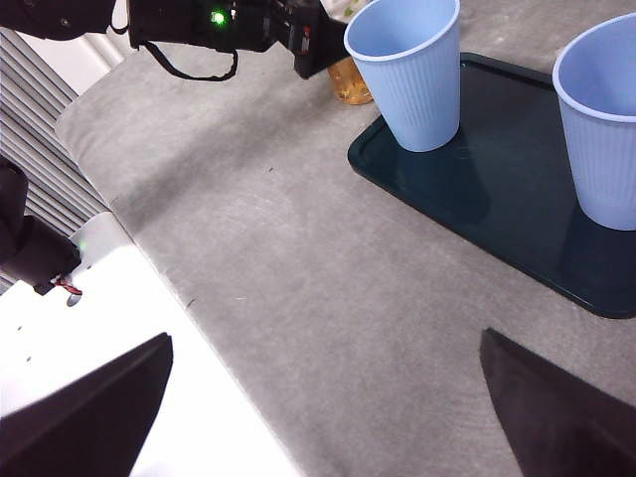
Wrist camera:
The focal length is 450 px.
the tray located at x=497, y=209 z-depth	330 millimetres
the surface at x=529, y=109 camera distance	370 millimetres
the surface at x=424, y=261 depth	333 millimetres
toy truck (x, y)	toy truck not found
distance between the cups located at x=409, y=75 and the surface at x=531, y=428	265 millimetres
